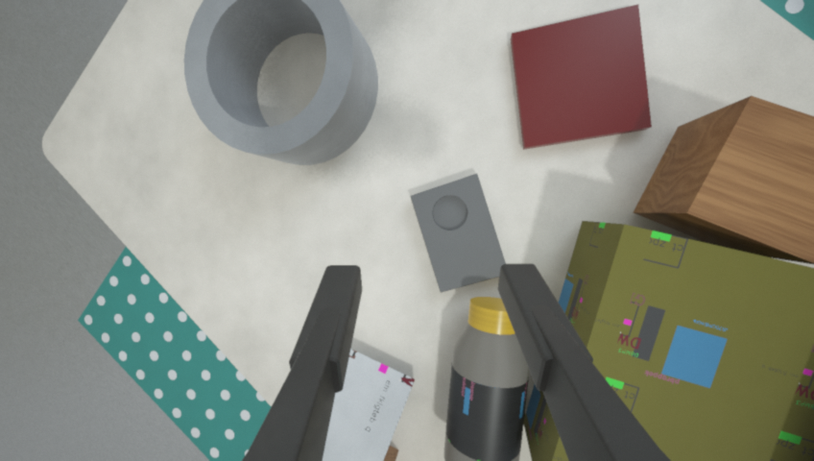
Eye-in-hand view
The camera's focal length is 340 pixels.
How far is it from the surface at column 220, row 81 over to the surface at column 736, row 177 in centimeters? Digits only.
27.5
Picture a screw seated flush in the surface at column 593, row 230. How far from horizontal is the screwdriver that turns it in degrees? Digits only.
0
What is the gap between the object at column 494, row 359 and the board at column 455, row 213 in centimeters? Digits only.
0.8
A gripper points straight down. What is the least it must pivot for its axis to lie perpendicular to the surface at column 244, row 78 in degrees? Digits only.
90
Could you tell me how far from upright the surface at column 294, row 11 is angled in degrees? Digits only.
0
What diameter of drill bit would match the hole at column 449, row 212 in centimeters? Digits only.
2.2
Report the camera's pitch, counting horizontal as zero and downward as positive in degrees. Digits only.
78
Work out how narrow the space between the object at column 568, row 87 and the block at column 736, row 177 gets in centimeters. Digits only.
1.5
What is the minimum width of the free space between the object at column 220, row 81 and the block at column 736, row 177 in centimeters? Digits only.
17.4
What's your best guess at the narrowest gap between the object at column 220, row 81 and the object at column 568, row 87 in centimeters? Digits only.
8.7
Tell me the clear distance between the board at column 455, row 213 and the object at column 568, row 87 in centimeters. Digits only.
3.2
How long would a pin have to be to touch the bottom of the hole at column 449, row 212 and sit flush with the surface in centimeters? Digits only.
0.3
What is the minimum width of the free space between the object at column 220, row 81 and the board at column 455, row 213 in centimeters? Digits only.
5.5
